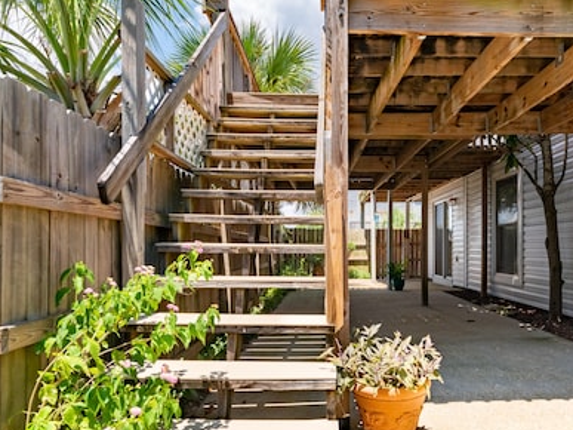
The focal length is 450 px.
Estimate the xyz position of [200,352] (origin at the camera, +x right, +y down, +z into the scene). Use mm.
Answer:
(-621, 1015, 3470)

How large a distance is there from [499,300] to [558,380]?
4489mm

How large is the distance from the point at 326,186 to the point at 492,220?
6.44 m

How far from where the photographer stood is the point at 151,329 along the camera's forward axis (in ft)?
8.09

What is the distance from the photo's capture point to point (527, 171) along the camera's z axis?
5.94 m

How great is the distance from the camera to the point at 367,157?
7425 mm

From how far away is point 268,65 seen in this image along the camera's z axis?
8712 millimetres

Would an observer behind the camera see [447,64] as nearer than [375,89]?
Yes

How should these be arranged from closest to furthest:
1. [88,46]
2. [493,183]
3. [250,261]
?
1. [88,46]
2. [250,261]
3. [493,183]

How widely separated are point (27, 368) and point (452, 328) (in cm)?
433

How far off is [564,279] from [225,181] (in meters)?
4.39

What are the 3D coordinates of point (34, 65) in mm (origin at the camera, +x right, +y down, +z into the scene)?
(-1926, -1155, 3718)

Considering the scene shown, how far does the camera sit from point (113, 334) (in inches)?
99.5

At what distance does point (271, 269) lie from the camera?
6154 mm

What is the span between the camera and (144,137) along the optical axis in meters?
2.67

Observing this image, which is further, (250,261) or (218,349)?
(250,261)

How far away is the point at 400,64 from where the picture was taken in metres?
3.25

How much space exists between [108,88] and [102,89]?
1.8 inches

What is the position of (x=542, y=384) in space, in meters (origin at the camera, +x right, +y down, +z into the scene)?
(1.82, 1.20, 3.07)

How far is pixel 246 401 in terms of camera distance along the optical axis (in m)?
2.94

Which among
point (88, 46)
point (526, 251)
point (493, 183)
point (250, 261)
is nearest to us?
point (88, 46)

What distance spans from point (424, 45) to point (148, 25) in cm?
215

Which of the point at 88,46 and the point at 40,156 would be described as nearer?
the point at 40,156
